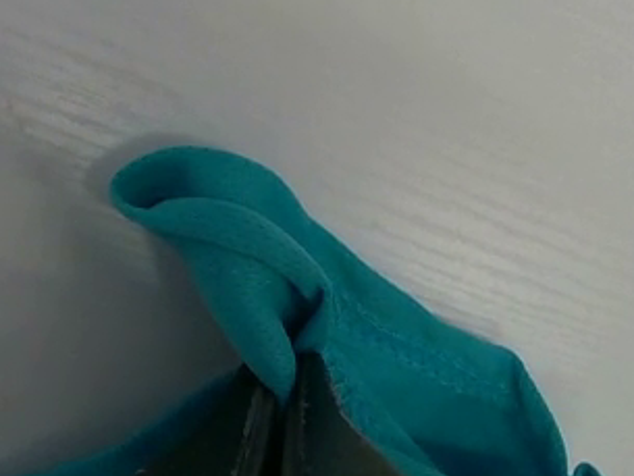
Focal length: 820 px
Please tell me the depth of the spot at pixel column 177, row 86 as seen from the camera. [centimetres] 13.9 cm
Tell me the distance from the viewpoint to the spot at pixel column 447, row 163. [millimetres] 163 mm
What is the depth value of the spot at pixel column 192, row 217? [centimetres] 13.5 cm
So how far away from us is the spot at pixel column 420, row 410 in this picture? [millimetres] 166 mm
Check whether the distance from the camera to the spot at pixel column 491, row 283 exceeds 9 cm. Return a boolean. true
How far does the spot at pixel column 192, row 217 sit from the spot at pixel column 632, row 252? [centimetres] 10.8 cm
